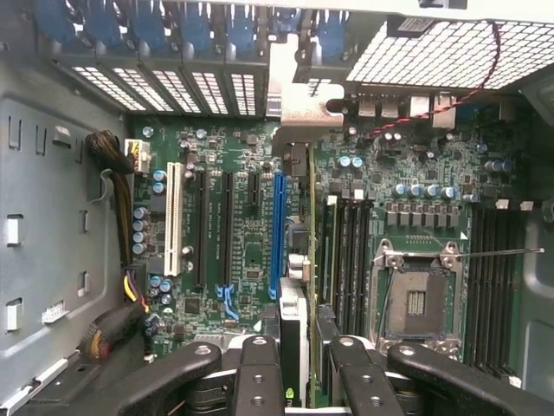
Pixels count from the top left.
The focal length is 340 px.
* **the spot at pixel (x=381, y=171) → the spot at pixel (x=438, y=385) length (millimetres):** 207
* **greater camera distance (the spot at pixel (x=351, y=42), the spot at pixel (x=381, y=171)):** spot at pixel (x=381, y=171)
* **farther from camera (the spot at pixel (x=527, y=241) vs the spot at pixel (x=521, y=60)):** spot at pixel (x=527, y=241)
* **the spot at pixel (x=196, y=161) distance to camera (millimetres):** 269
